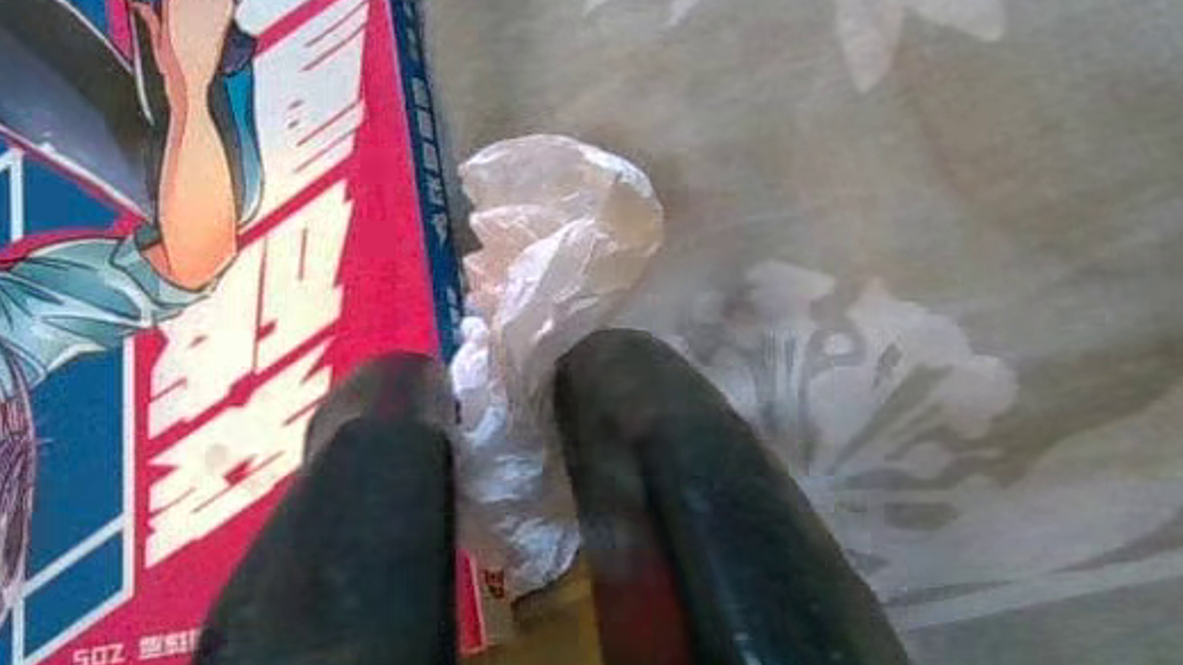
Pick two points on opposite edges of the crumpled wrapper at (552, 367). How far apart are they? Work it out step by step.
Physical size: about 6.4 cm
Endpoints: (540, 587), (565, 137)
Apparent size = sqrt((565 - 540)^2 + (587 - 137)^2) = 451 px
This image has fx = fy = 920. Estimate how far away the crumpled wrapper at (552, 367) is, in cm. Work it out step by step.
Depth = focal length * physical size / apparent size = 920 * 6.4 / 451 = 13.1 cm
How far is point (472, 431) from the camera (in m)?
0.123
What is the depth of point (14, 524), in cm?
13.9
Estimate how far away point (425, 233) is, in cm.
13.5
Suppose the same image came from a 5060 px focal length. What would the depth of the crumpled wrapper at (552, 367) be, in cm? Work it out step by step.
Depth = focal length * physical size / apparent size = 5060 * 6.4 / 451 = 71.8 cm
